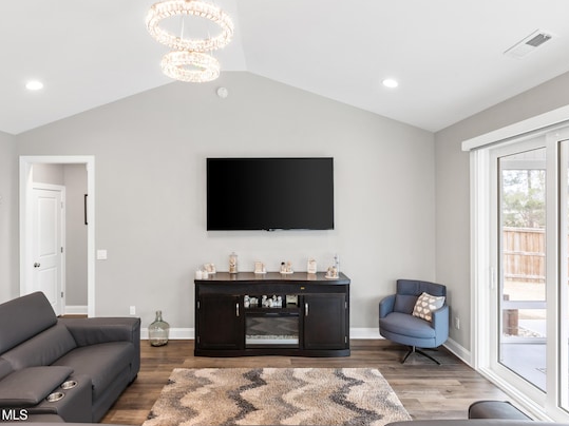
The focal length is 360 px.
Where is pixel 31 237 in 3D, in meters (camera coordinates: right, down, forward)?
(-3.29, 0.32, 4.48)

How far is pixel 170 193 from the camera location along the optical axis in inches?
175

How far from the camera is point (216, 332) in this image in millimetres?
3957

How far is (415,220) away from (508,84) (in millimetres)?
1985

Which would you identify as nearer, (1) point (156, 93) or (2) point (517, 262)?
(2) point (517, 262)

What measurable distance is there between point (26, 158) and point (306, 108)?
360 cm

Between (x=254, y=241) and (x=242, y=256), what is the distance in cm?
25

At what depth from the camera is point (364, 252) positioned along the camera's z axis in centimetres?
455

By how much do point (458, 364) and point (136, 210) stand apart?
4077 millimetres

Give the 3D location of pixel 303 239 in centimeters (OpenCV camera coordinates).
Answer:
(23, 34, 452)

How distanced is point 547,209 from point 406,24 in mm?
1769

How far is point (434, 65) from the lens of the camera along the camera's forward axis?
10.2 feet

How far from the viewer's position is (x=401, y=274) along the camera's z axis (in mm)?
4576

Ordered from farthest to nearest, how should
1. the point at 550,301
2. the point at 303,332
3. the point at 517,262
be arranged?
the point at 303,332 > the point at 517,262 > the point at 550,301

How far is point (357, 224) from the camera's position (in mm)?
4550

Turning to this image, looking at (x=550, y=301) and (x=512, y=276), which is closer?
(x=550, y=301)

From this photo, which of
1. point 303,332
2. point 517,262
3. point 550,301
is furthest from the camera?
point 303,332

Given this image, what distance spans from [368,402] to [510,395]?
1291 millimetres

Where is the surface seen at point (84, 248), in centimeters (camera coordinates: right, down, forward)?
(-316, 56, 550)

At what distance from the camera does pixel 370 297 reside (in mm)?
4564

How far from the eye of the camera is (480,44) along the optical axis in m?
2.62

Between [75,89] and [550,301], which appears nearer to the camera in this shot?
[550,301]

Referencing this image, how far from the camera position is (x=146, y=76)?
4.04m
